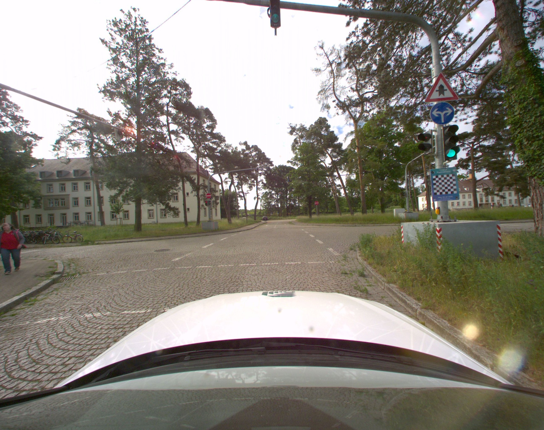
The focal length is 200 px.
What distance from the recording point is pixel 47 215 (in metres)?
47.5

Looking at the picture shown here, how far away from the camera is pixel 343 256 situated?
6.86m

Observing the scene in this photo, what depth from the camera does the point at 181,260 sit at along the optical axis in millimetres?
7674

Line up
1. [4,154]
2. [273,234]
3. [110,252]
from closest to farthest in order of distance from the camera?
[110,252] → [273,234] → [4,154]

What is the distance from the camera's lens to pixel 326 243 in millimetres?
10208

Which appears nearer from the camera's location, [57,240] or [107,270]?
[107,270]

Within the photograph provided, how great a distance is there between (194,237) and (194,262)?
11.3 meters

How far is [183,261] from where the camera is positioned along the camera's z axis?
738cm

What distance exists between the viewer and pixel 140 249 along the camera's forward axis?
1121cm

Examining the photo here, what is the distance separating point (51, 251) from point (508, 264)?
797 inches

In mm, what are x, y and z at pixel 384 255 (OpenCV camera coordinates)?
(2947, 1117, 5527)

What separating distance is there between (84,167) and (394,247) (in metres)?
70.3

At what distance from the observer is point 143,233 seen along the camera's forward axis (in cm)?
1915

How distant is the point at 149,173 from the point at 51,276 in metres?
17.4

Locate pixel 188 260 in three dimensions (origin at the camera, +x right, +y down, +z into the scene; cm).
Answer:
(-323, 171, 753)

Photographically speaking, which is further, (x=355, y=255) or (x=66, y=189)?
(x=66, y=189)

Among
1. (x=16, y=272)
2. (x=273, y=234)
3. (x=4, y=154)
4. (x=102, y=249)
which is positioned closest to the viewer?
(x=16, y=272)

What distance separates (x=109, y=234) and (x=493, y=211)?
37.1 meters

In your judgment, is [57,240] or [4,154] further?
[4,154]

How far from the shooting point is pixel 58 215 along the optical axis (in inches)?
1865

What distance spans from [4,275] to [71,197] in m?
56.5

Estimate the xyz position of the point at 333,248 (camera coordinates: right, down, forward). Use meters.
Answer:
(2.49, 1.45, 8.74)

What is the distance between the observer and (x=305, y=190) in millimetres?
35385
